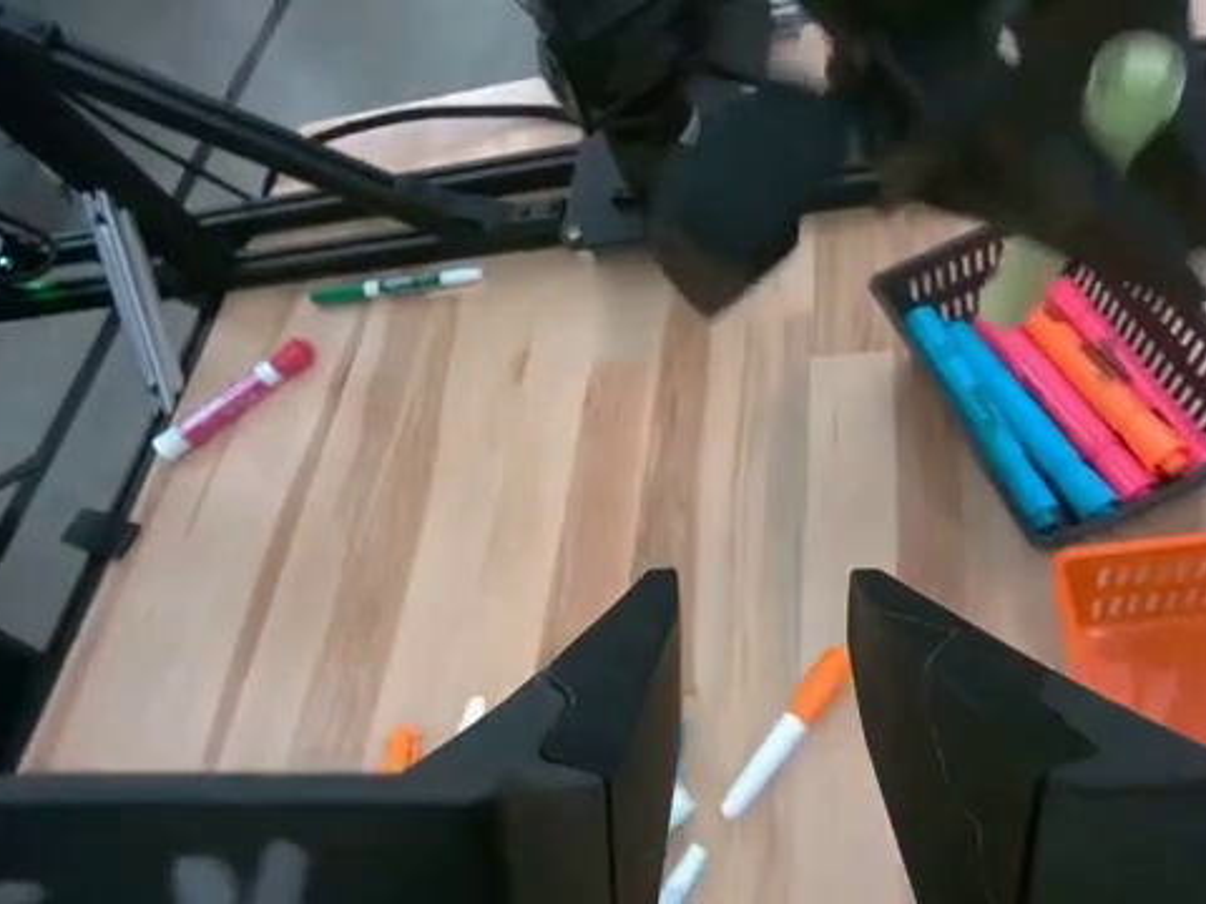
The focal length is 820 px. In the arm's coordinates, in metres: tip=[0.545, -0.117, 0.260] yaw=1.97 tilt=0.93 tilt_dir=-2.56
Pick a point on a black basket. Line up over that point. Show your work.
Black basket: at (1149, 377)
Where the gripper would land: (868, 833)
Error right in the image ≈ 0.147 m
Error up in the image ≈ 0.180 m
Image right, in the arm's axes = (cos(yaw), sin(yaw)) = (cos(1.97), sin(1.97)) = (-0.389, 0.921)
Image up, in the arm's axes = (-sin(yaw), cos(yaw)) = (-0.921, -0.389)
Move = error right · image right + error up · image up = 0.147 · (-0.389, 0.921) + 0.180 · (-0.921, -0.389) = (-0.223, 0.065) m
Goal = tip + move = (0.545, -0.117) + (-0.223, 0.065) = (0.322, -0.052) m
Length of the move = √((-0.223)² + 0.065²) = 0.232 m
Lined up to begin with (within 0.02 m)? 0.232 ≥ 0.02, so no
